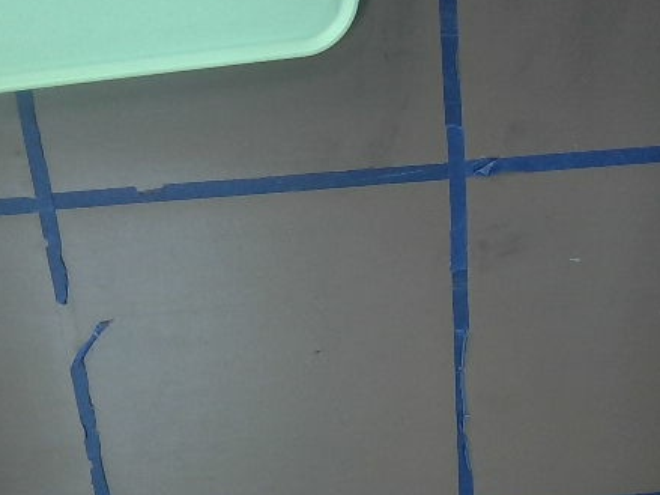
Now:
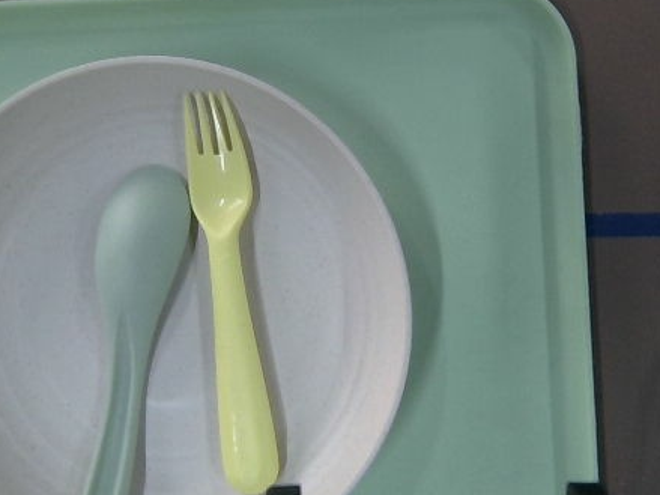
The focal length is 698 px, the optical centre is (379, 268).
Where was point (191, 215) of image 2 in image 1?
out of view
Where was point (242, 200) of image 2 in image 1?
out of view
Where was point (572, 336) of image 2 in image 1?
out of view
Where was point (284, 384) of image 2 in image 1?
out of view
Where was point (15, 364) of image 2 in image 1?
out of view
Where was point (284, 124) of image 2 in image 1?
out of view
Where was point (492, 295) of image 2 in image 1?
out of view
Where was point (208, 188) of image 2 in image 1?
out of view
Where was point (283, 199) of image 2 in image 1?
out of view
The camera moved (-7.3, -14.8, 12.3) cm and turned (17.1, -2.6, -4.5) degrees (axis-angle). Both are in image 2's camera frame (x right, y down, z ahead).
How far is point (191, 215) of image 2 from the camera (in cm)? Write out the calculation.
Match in image 1: out of view, so can't triangulate
Estimated depth ≈ 28.6 cm
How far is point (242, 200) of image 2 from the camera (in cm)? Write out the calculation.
Match in image 1: out of view, so can't triangulate
Estimated depth ≈ 27.9 cm
